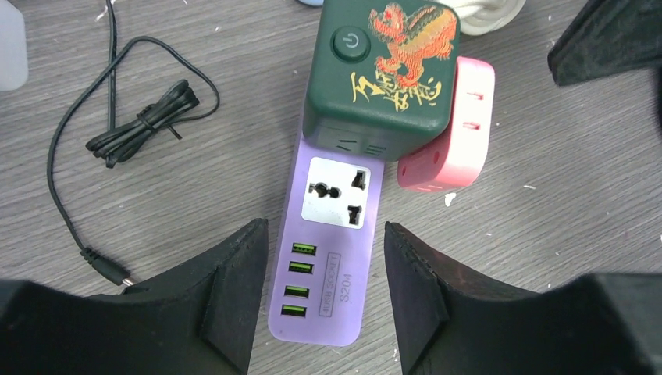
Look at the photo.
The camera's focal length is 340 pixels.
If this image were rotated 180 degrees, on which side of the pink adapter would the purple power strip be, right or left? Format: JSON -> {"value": "right"}
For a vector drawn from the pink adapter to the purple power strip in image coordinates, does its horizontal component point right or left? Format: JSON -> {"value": "left"}
